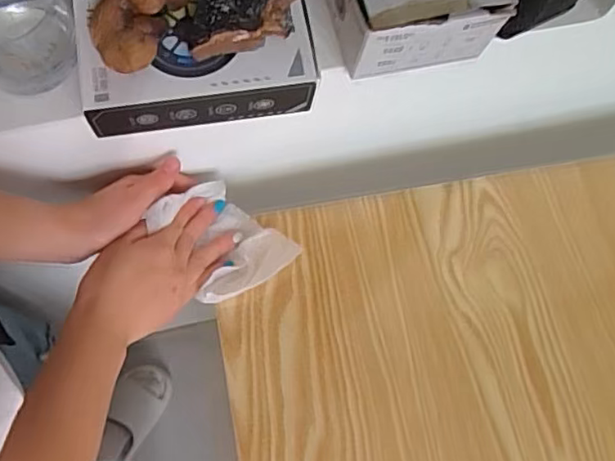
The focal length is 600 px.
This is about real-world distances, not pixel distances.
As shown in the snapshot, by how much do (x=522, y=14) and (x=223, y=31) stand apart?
0.739 feet

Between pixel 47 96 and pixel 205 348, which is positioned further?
pixel 205 348

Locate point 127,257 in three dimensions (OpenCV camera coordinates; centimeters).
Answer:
(-13.5, 2.0, 44.1)

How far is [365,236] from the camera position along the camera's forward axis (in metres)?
0.53

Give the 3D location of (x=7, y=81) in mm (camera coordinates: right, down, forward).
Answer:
(-201, -100, 381)

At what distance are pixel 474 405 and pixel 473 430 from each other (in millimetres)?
18

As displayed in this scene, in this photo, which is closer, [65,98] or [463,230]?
[65,98]

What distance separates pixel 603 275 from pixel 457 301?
5.11 inches

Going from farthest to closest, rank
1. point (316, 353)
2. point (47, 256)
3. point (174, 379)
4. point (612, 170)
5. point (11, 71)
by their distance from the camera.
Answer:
point (174, 379) → point (612, 170) → point (316, 353) → point (47, 256) → point (11, 71)

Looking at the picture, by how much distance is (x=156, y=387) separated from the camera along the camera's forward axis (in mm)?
1186

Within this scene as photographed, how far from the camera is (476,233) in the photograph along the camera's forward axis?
1.796 ft

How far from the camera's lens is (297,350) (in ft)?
1.65

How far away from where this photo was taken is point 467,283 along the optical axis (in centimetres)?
53.3

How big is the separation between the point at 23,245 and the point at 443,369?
338 mm

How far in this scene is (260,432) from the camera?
48.0cm

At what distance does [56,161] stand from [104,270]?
98 millimetres

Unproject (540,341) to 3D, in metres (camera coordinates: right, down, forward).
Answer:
(0.189, 0.089, 0.519)

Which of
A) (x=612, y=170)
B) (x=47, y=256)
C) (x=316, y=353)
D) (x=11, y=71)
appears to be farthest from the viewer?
(x=612, y=170)

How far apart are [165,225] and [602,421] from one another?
37.4 centimetres

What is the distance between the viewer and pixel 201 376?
1.26 m

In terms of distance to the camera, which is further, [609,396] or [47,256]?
[609,396]

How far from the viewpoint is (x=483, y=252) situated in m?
0.54

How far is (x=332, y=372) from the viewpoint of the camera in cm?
49.8
